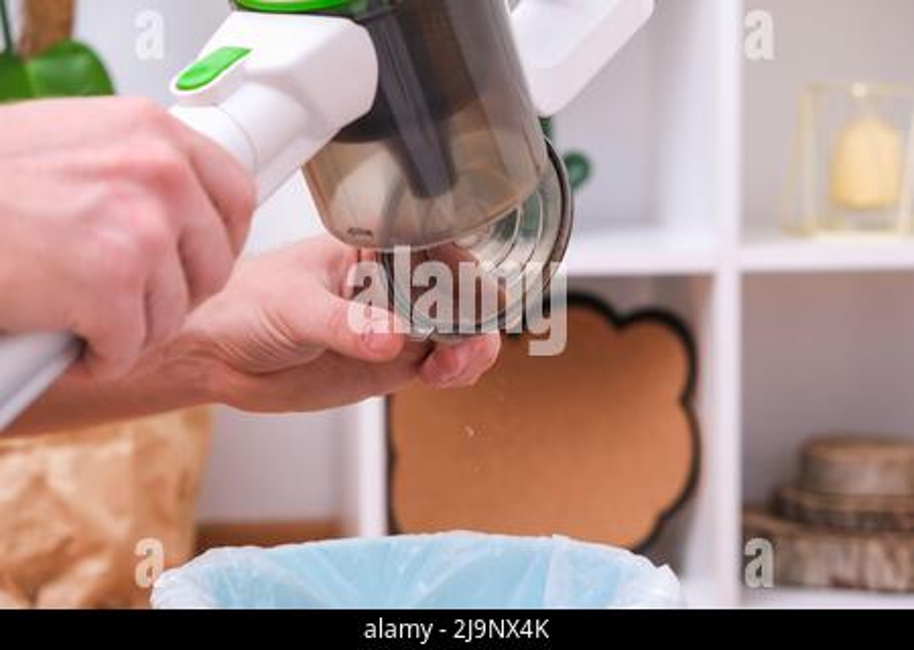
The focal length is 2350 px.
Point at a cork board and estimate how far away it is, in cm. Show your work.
Location: (555, 435)
Endpoints: (393, 488), (689, 395)
Apparent size = √((689 − 393)² + (488 − 395)²) = 310 px
True size ≈ 24.5 cm
Depth = focal length × true size / apparent size = 2350 × 24.5 / 310 = 185.7 cm
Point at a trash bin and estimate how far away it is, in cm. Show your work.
Location: (421, 577)
Endpoints: (161, 577), (673, 577)
Apparent size = 673 − 161 = 512 px
True size ≈ 25.7 cm
Depth = focal length × true size / apparent size = 2350 × 25.7 / 512 = 118.0 cm
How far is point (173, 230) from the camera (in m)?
0.92
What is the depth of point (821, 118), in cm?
201.3
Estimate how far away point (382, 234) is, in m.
1.09
